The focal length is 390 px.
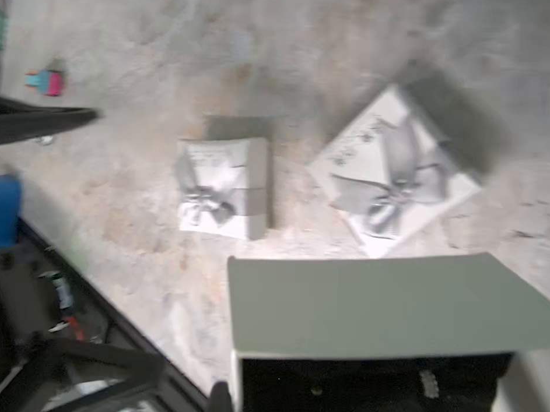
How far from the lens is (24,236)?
0.528 meters

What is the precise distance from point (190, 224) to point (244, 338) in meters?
0.254

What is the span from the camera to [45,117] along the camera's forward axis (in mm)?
113

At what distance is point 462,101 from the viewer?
0.257 m

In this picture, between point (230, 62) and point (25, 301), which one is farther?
point (230, 62)

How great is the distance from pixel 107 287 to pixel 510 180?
40.0 cm

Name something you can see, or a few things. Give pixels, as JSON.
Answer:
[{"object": "open white box", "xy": [387, 307]}]

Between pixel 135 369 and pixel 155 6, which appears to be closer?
pixel 135 369

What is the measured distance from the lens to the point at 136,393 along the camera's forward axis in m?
0.146

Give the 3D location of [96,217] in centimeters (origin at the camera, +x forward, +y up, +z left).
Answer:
(44.6, -1.2, 21.3)

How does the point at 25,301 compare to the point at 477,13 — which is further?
the point at 477,13

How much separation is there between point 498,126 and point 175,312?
30.9cm

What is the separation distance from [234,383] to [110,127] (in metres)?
0.402

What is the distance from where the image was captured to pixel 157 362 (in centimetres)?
15.8

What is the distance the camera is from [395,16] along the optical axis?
10.64 inches

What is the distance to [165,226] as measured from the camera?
1.283ft

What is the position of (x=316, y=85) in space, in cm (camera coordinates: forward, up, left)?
(30.1, 8.6, -3.0)

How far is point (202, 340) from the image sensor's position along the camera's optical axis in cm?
37.8
